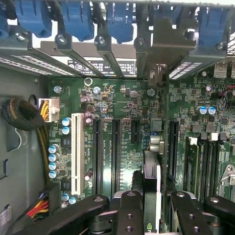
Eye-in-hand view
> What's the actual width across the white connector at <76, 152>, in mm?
13 mm
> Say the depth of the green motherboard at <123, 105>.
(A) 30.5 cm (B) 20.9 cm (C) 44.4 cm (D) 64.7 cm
B
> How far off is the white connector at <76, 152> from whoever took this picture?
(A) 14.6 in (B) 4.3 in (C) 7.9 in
C
